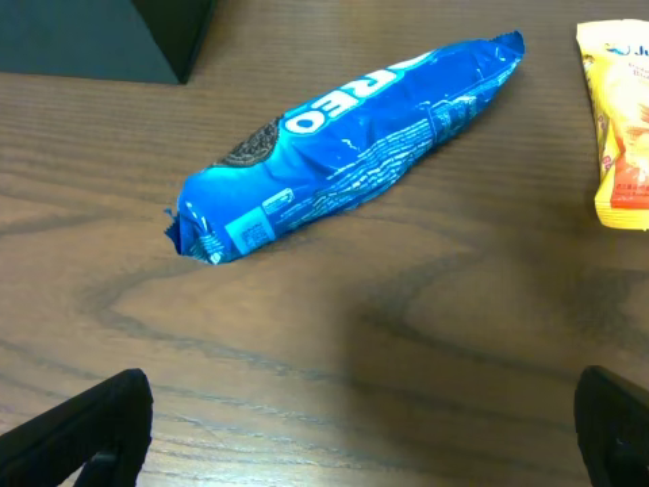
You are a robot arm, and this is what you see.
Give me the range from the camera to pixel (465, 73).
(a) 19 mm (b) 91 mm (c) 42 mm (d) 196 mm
(d)
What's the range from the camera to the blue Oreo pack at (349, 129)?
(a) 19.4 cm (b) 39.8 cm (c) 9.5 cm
(a)
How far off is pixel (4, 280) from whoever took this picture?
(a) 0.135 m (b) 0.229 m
(b)
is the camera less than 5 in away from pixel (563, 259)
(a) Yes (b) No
(b)
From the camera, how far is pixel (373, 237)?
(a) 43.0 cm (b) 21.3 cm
(b)
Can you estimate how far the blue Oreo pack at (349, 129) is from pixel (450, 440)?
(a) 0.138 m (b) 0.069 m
(a)
